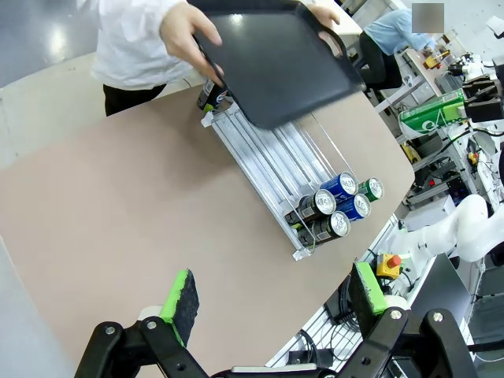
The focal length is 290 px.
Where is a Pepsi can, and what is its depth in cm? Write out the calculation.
Location: (356, 208)
Edges: (350, 198), (360, 218)
Span in the image = √((360 − 350)² + (218 − 198)²) = 22 px
Real span ≈ 4.6 cm
Depth = focal length × real span / span in the image = 290 × 4.6 / 22 = 60.6 cm
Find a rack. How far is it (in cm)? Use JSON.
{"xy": [282, 161], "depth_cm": 68.4}
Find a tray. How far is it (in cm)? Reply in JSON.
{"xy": [282, 72], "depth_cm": 51.0}
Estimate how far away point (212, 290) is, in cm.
50.8
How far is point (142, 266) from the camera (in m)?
0.466
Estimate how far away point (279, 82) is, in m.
0.497
